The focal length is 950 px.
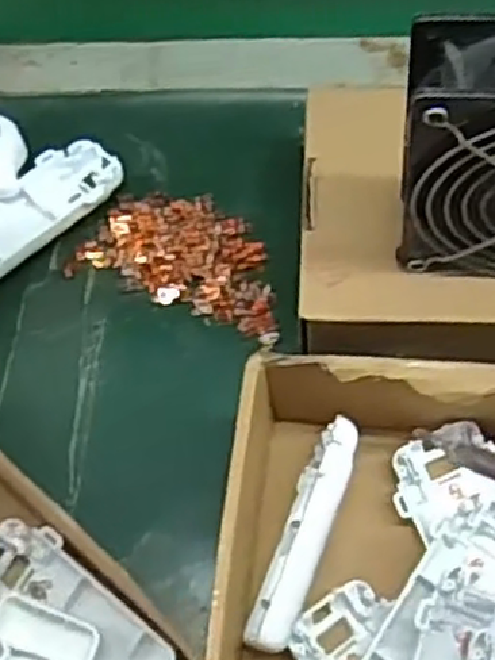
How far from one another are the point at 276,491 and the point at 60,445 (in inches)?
3.98

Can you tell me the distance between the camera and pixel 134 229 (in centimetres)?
48.7

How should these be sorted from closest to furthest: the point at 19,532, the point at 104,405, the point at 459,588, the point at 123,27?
the point at 459,588, the point at 19,532, the point at 104,405, the point at 123,27

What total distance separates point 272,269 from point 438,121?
6.75 inches

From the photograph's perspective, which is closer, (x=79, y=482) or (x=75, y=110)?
(x=79, y=482)

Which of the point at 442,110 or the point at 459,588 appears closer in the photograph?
the point at 442,110

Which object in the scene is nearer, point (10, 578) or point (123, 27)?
point (10, 578)

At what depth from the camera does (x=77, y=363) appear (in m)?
0.464

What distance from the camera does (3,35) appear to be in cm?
59.9

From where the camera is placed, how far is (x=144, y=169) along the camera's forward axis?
1.669 feet

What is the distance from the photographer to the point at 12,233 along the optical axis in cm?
49.6

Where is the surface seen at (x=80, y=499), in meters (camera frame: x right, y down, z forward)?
(-0.074, 0.075, 0.436)

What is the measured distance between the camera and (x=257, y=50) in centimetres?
52.5

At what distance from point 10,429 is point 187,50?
0.766ft

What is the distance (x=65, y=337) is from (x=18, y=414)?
1.73 inches

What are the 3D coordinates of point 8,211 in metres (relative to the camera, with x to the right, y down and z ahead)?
(-0.122, -0.061, 0.496)

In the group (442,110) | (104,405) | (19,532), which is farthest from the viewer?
(104,405)

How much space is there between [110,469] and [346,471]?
4.53 inches

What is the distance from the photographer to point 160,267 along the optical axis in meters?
0.477

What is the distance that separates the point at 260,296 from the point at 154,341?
0.055m

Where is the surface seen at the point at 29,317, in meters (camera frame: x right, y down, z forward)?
(-0.107, -0.007, 0.477)

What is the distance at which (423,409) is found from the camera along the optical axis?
42.2cm

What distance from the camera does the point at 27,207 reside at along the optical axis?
0.500 m
